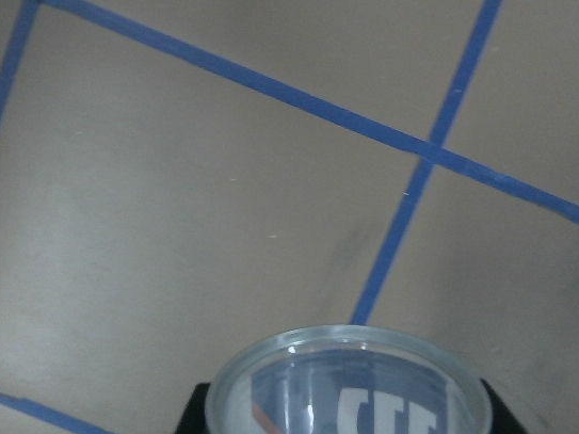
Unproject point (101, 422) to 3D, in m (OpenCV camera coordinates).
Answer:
(-0.117, 0.128, 0.308)

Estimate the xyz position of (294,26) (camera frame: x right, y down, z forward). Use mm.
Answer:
(3, -110, 286)

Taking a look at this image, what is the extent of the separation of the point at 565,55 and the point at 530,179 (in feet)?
0.242

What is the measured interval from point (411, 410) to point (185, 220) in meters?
0.171

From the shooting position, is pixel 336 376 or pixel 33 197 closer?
pixel 336 376

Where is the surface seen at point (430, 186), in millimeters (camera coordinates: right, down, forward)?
(84, -18, 292)

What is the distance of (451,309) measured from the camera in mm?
298

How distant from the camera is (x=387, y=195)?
29.3 centimetres

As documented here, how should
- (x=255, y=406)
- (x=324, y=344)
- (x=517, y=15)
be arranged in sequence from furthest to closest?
(x=517, y=15)
(x=324, y=344)
(x=255, y=406)

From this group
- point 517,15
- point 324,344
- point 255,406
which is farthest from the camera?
point 517,15

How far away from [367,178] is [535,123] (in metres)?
0.104

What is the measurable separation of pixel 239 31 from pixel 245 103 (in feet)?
0.135

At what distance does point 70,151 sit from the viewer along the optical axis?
29.5 centimetres

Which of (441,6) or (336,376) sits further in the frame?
(441,6)

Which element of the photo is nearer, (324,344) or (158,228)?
(324,344)

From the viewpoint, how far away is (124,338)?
11.94 inches

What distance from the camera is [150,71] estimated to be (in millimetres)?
290

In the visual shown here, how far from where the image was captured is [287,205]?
0.295 m

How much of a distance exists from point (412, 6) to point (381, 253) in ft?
0.472

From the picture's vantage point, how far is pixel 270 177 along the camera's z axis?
294 mm

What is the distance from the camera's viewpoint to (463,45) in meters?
0.285

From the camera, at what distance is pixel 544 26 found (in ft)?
0.927

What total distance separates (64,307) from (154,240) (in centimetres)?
6.9
